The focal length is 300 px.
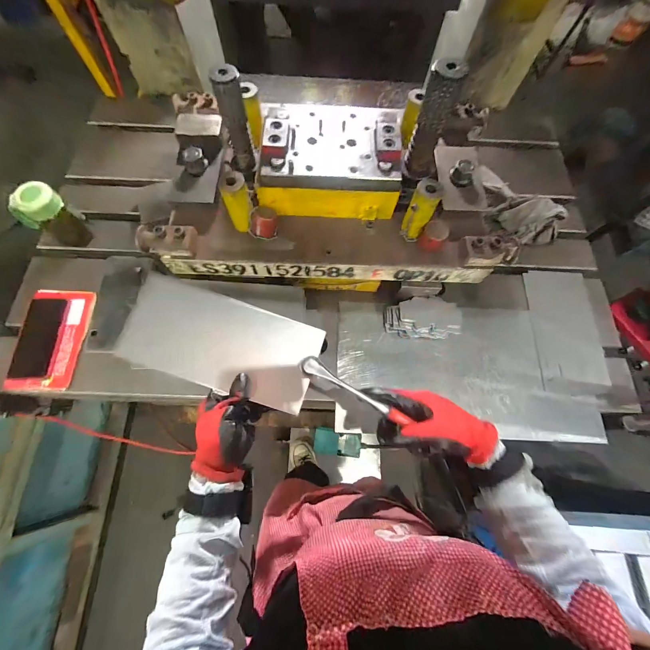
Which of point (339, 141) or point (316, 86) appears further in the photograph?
point (316, 86)

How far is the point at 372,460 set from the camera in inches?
52.22

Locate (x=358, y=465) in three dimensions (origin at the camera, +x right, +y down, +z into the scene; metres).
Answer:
(0.149, 0.629, 1.333)

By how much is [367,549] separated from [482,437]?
19.3cm

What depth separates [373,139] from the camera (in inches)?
19.36

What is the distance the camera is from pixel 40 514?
3.395 feet

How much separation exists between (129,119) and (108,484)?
145.3cm

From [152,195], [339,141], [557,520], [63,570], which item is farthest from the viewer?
[63,570]

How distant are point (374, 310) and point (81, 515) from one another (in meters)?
1.47

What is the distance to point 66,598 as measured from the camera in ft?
3.70

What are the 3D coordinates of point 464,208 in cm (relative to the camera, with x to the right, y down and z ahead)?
(26.1, -21.8, 55.6)

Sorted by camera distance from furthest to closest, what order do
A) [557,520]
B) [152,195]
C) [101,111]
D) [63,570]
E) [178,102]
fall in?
[63,570] > [101,111] > [152,195] > [178,102] > [557,520]

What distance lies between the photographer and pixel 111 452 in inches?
52.23

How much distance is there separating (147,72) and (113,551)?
180.5 cm

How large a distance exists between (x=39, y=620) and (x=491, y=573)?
5.381ft

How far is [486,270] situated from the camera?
0.52m

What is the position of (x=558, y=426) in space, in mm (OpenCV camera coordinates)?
(439, 190, 561)

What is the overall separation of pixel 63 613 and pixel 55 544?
0.27 m

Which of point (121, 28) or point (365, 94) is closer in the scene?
point (121, 28)

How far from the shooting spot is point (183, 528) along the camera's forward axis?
0.34 meters

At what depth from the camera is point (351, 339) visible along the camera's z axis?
609 mm

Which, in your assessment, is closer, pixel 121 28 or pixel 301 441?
pixel 121 28

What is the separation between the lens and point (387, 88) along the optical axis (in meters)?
1.15
